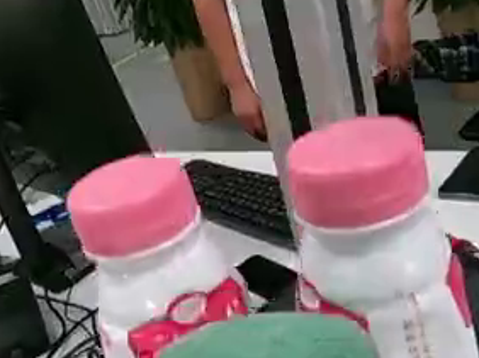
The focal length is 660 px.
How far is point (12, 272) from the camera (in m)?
1.05
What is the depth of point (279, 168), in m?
0.30
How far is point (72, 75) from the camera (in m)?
0.79
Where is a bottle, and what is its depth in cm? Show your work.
Location: (167, 284)
Opposite edges: (101, 335), (246, 299)
Size in the image = √((246 - 101)² + (335 - 299)²) = 149 px
True size ≈ 5.1 cm
Depth = focal length · true size / size in the image = 660 · 5.1 / 149 = 22.6 cm
